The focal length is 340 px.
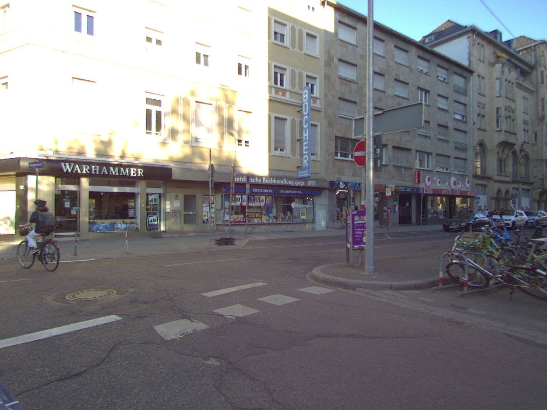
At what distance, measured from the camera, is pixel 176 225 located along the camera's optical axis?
62.9ft

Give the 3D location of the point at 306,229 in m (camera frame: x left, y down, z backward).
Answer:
(-2.25, 1.68, -23.99)

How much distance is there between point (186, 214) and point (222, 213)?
2.15m

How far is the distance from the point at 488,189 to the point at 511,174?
18.3 feet

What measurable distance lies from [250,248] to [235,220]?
6.75 m

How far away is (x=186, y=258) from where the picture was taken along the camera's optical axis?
10511 mm

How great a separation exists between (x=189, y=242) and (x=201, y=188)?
4892 millimetres

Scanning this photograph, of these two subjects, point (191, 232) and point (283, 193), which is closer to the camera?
point (191, 232)

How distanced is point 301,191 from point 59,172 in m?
14.4

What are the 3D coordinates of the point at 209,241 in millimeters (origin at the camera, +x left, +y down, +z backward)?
(3206, 1730, -16734)

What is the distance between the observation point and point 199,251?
12861 mm

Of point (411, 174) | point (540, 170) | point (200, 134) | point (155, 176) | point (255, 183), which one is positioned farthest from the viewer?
point (540, 170)

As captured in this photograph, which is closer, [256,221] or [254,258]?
[254,258]

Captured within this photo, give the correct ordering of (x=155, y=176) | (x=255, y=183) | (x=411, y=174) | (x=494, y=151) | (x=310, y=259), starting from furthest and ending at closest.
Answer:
(x=494, y=151)
(x=411, y=174)
(x=255, y=183)
(x=155, y=176)
(x=310, y=259)

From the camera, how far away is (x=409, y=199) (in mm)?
31817

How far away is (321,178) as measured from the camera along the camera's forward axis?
24906 millimetres

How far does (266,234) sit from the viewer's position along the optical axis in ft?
70.8

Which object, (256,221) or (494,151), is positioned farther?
(494,151)

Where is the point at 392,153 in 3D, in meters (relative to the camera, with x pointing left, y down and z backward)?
(-10.42, -4.37, -30.47)

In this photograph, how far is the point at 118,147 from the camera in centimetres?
1657

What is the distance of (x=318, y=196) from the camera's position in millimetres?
24762

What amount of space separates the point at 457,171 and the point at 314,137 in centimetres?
2055

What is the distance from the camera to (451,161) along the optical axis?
1422 inches
